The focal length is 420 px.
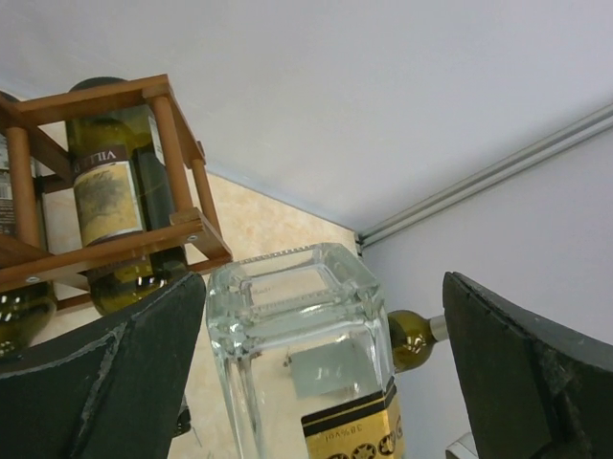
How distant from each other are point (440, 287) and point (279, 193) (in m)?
0.357

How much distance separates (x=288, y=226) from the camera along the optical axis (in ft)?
2.428

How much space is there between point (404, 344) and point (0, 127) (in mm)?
440

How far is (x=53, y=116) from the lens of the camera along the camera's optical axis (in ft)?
1.034

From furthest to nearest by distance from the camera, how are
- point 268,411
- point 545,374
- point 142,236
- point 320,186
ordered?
point 320,186 → point 142,236 → point 268,411 → point 545,374

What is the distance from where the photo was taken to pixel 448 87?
58.2 centimetres

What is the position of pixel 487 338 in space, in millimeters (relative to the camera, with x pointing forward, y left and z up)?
(107, -48, -29)

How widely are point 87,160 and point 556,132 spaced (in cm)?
70.6

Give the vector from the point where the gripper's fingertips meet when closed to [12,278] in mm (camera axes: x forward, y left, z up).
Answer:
(118, 192, -12)

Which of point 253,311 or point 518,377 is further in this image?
point 253,311

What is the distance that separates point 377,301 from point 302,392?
4.0 cm

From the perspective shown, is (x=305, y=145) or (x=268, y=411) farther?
(x=305, y=145)

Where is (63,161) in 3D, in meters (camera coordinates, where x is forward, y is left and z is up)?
(0.354, 0.204, 0.058)

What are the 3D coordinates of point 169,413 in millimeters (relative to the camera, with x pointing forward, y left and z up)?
(117, 38, -52)

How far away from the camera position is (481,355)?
11.1 centimetres

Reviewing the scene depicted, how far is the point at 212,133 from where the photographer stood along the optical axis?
0.606 metres

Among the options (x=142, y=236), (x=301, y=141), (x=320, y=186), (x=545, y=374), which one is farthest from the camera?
(x=320, y=186)

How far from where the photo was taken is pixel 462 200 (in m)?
0.801

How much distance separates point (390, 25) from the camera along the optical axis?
0.485 metres

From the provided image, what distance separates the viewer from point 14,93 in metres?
0.487

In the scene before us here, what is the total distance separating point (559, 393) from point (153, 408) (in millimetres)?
93

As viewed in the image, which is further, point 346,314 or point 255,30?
point 255,30

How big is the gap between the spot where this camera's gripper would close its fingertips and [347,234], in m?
0.723

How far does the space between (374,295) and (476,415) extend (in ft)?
0.158

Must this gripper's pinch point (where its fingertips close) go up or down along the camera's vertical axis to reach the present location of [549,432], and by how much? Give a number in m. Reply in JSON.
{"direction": "down", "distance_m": 0.020}

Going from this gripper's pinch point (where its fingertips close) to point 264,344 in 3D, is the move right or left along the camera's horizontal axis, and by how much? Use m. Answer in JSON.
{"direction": "left", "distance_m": 0.019}

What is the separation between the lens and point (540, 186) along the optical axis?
70.6 cm
